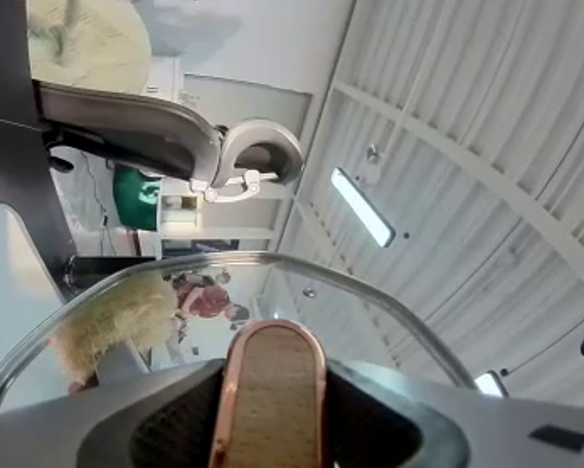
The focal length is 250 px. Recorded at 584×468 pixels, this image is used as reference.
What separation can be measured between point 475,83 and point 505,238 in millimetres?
1196

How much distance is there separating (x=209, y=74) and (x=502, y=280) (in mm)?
3478

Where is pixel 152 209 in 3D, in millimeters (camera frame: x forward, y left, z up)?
(2912, 1758, 311)

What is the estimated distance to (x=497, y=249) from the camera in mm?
1527

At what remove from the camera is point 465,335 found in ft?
5.606

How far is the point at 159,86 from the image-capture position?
89.74 inches

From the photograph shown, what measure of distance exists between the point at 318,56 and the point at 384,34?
2.843 ft

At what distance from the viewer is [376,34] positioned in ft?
8.279

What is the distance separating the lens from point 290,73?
2.941m

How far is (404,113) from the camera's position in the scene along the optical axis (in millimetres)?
2167

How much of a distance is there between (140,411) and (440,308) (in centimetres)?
236.0

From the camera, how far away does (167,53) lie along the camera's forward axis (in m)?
2.285

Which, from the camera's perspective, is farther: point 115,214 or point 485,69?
point 115,214

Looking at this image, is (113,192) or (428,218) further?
(113,192)

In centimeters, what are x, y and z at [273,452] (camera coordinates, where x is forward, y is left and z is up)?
(7.3, 0.5, -7.7)

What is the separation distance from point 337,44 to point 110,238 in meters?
3.757

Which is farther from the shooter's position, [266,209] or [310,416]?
[266,209]

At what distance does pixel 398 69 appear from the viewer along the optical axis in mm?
2307

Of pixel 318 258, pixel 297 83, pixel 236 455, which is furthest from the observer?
pixel 318 258

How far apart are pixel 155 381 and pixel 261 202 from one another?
425.2 centimetres

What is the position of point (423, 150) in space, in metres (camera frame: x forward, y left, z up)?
(2.112, -1.190, 0.747)

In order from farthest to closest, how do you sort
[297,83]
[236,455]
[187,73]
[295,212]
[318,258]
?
[295,212], [318,258], [297,83], [187,73], [236,455]

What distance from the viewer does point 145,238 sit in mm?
3458
